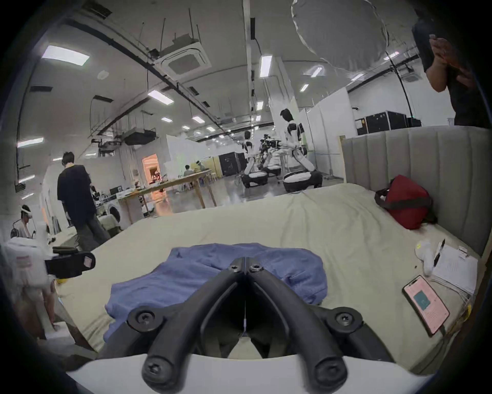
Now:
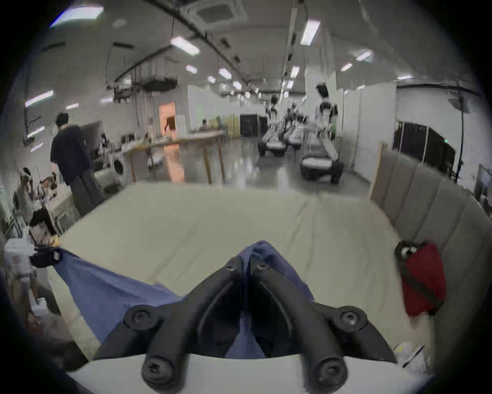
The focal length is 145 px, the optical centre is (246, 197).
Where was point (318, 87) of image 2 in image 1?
[282, 112]
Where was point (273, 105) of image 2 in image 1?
[247, 139]
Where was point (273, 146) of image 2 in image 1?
[255, 176]
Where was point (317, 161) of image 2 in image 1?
[298, 176]
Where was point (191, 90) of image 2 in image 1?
[169, 139]
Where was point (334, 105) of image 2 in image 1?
[299, 124]
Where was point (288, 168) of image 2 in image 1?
[274, 191]
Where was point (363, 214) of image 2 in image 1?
[342, 192]
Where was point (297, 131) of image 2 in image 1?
[274, 159]
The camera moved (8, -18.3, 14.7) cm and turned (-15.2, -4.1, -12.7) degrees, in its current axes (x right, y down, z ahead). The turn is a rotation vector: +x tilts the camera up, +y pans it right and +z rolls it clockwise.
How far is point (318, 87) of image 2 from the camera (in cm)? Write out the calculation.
Match in image 1: (282, 112)
Lens distortion: too large to triangulate
Depth by eye ≈ 160.2 cm
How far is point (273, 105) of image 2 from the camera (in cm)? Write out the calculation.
Match in image 1: (247, 139)
Lens distortion: too large to triangulate
Depth by eye ≈ 304.2 cm
